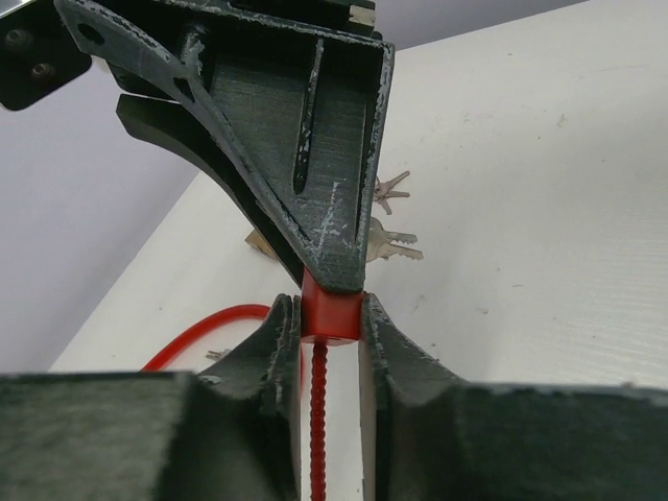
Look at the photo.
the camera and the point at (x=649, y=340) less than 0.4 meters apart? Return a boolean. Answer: True
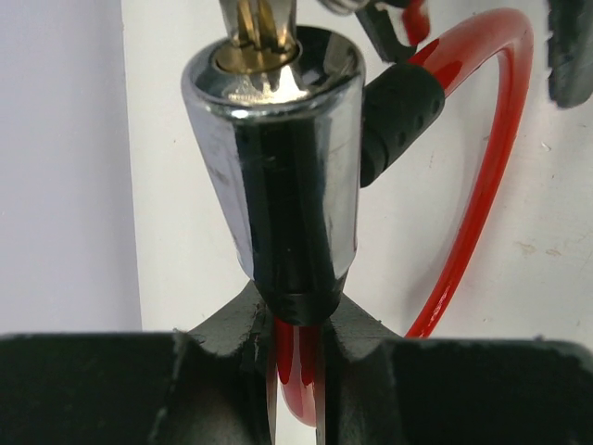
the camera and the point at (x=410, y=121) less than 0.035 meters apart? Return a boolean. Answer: False
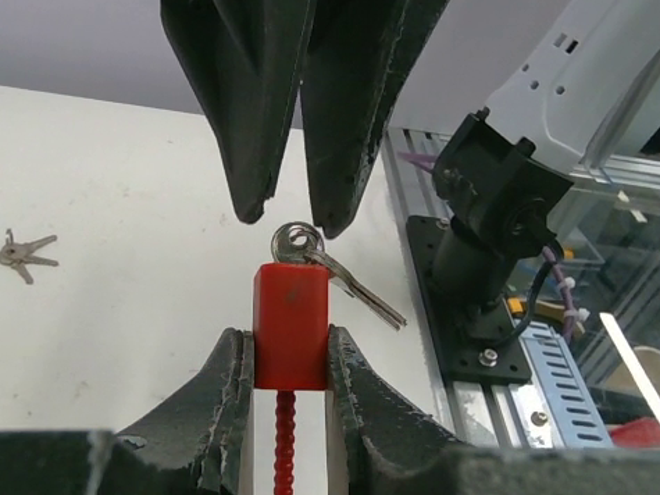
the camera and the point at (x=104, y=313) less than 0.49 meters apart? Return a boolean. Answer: True
